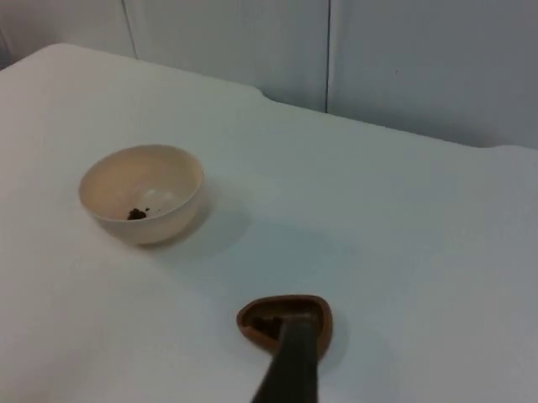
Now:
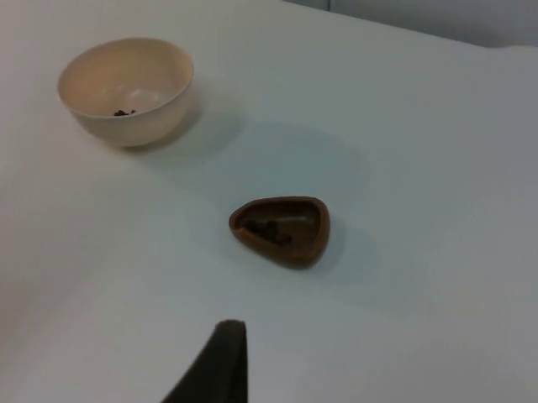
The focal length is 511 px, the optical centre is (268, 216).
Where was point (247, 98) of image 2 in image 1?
[253, 195]
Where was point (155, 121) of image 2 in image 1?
[169, 222]
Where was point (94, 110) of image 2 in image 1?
[111, 210]
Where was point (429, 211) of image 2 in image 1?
[427, 307]
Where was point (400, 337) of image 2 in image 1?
out of view
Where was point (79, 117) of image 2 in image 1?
[98, 220]
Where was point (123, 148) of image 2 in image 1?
[138, 245]
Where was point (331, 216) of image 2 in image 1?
[333, 312]
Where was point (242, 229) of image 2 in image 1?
[249, 327]
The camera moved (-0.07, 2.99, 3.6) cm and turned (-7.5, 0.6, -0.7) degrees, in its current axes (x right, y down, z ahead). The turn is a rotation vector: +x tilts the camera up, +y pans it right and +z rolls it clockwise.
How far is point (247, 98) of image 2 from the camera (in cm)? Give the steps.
Match in image 1: (253, 195)
Lens distortion: small
Without the rotation = (253, 195) rotated by (7.5, -0.6, 0.7) degrees = (248, 127)
Shift in y = 127 - 98 = 29 px
Pixels from centre = 127 - 216 = -89 px
Depth = (focal length × move down - pixels from centre × move ahead) / shift = (511 × 2.99 - (-89) × 3.6) / 29 = (1527.89 - (-320.4)) / 29 = 1848.29 / 29 = 63.7 cm
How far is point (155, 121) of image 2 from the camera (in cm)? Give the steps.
Match in image 1: (169, 222)
Lens distortion: small
Without the rotation = (169, 222) rotated by (7.5, -0.6, 0.7) degrees = (163, 154)
Shift in y = 154 - 121 = 33 px
Pixels from centre = 154 - 216 = -62 px
Depth = (focal length × move down - pixels from centre × move ahead) / shift = (511 × 2.99 - (-62) × 3.6) / 33 = (1527.89 - (-223.2)) / 33 = 1751.09 / 33 = 53.1 cm
